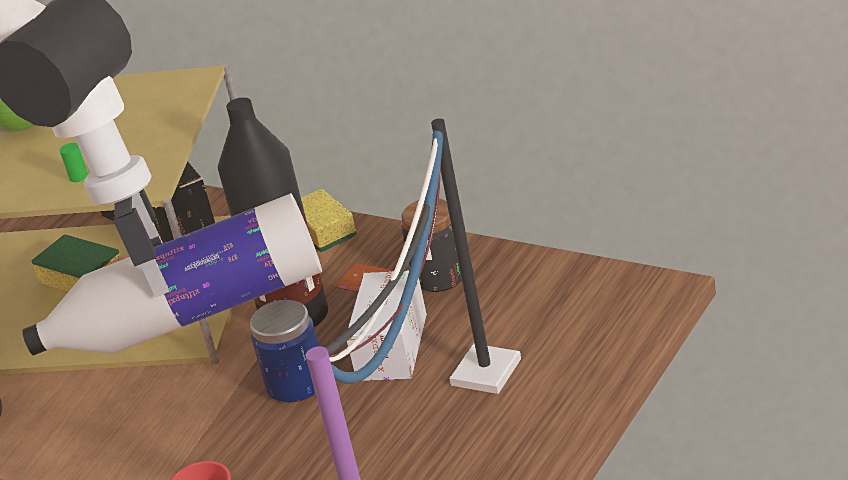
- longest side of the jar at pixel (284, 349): 0.12 m
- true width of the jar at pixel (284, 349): 0.07 m
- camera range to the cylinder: 2.15 m
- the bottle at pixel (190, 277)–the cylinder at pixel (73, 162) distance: 0.39 m
